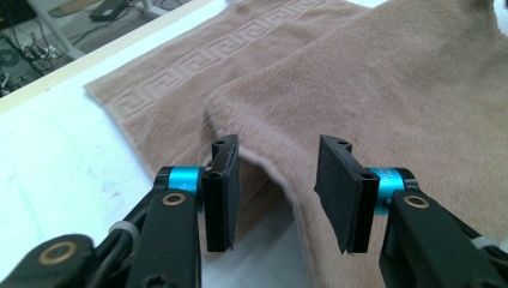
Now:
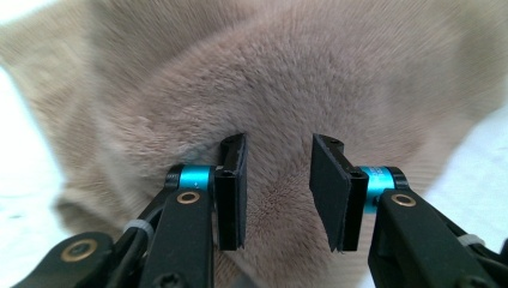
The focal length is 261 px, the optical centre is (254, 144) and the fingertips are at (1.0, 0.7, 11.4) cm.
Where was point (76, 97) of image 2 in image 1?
[150, 122]
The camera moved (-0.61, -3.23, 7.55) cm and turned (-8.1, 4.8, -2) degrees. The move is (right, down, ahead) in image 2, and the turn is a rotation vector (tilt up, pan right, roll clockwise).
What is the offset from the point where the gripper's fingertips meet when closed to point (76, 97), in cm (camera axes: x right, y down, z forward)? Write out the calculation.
Same point in image 1: (150, 122)
Lens distortion: small
Corrected for the turn = (150, 122) rotated by (8.1, -4.8, 2) degrees = (122, 78)
Parallax in x = 122 − 76 = 46 px
Pixels from centre = 122 − 254 = -132 px
Depth = (focal length × move right − pixels from centre × move ahead) / parallax = (261 × (-0.61) − (-132) × 7.55) / 46 = (-159.21 − (-996.6)) / 46 = 837.39 / 46 = 18.2 cm
Right of the camera ≈ -12.6 cm
Down from the camera ≈ -3.3 cm
From the fingertips = (right, down, depth) − fingertips = (-12.6, -3.3, 18.2) − (1.0, 0.7, 11.4) = (-13.6, -4.0, 6.8) cm
Would closing now pinch that exact spot? no
